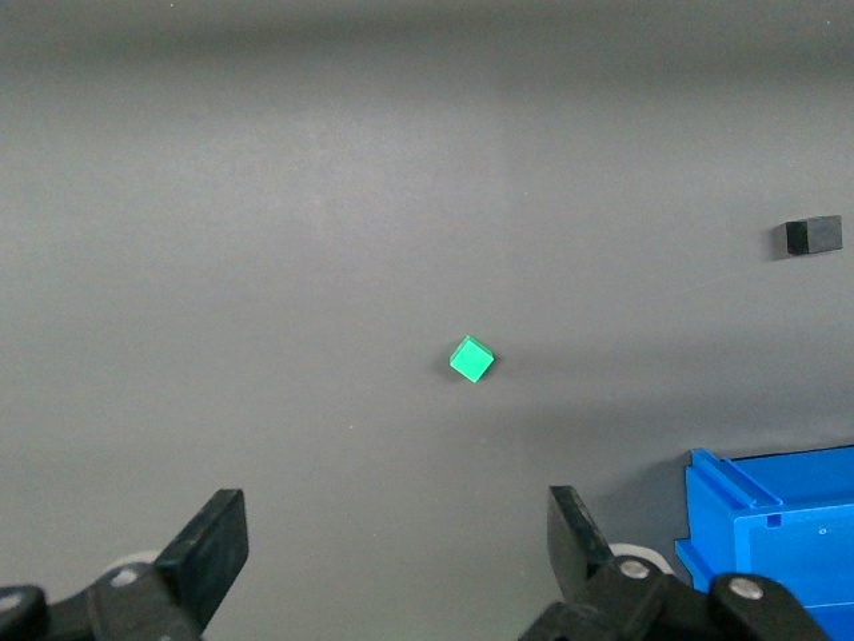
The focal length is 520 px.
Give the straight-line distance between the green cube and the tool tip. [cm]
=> 41.9 centimeters
